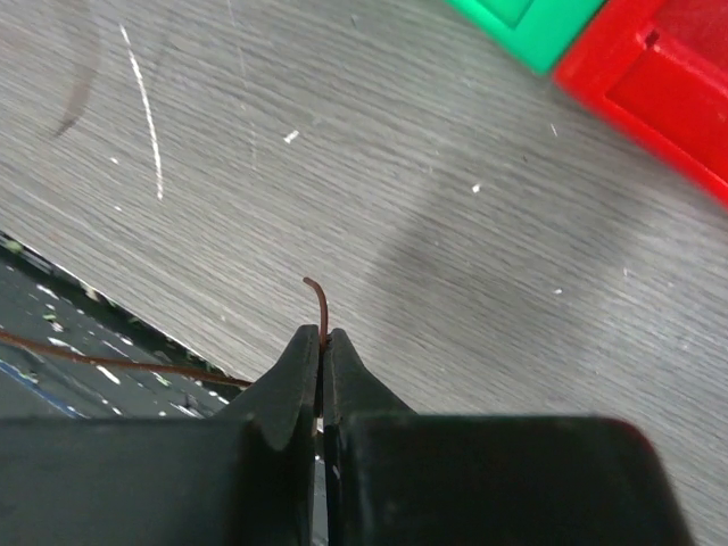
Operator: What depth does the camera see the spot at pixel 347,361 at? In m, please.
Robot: Approximately 0.111m
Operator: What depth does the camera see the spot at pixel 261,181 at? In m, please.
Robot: Approximately 0.213m
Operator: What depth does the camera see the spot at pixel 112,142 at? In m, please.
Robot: Approximately 0.229m
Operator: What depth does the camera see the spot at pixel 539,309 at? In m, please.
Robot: Approximately 0.192m
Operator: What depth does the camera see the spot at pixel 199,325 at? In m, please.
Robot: Approximately 0.233m
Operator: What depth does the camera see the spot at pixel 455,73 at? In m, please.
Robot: Approximately 0.185m
